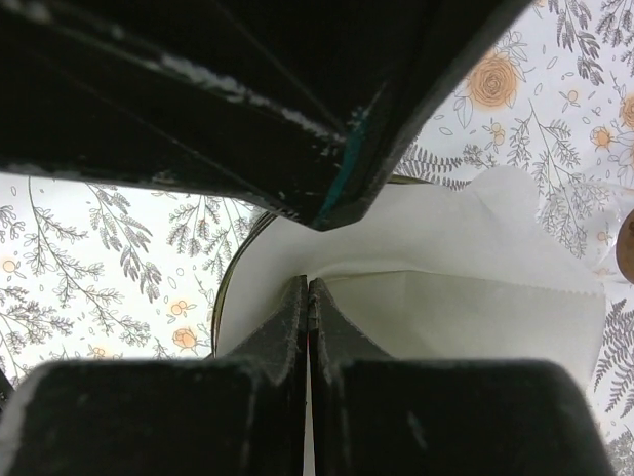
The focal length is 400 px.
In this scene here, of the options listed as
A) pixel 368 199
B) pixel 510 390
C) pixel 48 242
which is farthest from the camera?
pixel 48 242

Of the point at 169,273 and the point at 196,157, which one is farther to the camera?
the point at 169,273

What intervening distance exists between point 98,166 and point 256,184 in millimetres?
27

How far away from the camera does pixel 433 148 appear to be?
1.120ft

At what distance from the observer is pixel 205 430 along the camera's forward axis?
0.100 feet

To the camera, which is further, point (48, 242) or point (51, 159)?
point (48, 242)

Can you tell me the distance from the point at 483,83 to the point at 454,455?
1.201 ft

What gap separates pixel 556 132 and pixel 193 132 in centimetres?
38.5

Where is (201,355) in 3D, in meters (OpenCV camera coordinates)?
(-0.098, 0.100, 0.339)

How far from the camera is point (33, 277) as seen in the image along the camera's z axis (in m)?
0.310

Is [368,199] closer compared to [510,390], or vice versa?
[510,390]

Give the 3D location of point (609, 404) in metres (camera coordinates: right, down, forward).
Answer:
(0.300, 0.171, 0.409)

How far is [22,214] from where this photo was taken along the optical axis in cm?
30.2

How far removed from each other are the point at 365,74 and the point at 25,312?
36.3 cm

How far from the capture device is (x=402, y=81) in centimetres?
5.2

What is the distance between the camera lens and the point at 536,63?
13.49 inches

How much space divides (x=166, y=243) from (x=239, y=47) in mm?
300

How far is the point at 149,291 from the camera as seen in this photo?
1.066ft

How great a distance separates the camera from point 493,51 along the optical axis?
0.336m

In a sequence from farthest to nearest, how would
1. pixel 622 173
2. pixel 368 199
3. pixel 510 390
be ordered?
pixel 622 173 > pixel 368 199 > pixel 510 390

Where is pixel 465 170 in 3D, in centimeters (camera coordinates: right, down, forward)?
(12.8, -5.8, 34.8)

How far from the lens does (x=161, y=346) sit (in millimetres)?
333

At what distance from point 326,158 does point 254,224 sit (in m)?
0.267
